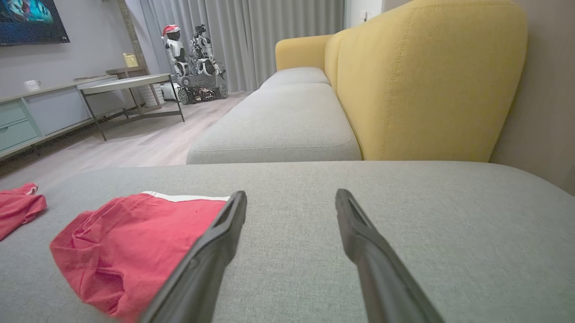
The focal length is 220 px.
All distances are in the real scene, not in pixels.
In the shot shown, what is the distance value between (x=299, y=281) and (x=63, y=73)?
323.6 centimetres

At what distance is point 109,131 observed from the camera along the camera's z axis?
87.69 inches

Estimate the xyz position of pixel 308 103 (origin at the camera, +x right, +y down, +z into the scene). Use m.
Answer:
(0.092, -0.335, 0.966)

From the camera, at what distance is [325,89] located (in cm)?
130.1

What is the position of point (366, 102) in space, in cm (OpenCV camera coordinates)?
(22.9, -22.4, 63.9)

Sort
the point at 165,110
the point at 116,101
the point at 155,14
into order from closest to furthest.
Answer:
the point at 116,101 < the point at 165,110 < the point at 155,14

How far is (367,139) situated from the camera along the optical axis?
2.112ft

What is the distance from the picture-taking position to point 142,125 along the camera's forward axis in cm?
231.6

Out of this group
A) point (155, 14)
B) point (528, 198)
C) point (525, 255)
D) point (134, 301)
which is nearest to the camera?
point (134, 301)

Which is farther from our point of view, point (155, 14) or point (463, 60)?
point (155, 14)

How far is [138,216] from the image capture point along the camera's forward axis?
0.265 m

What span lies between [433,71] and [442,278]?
444 millimetres

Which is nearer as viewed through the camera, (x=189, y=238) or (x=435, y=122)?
(x=189, y=238)

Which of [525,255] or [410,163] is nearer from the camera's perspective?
[525,255]

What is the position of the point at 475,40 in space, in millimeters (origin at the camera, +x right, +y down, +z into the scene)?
(378, -282, 426)

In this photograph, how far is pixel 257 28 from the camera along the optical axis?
326.3 centimetres

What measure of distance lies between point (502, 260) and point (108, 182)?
670 mm

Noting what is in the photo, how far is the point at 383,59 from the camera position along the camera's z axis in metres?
0.518

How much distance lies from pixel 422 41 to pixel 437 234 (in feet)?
1.348

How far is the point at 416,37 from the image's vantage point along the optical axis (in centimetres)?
45.1

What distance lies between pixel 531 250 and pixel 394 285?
30.3 centimetres

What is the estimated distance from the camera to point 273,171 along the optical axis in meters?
0.439

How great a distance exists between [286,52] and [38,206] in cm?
279.3
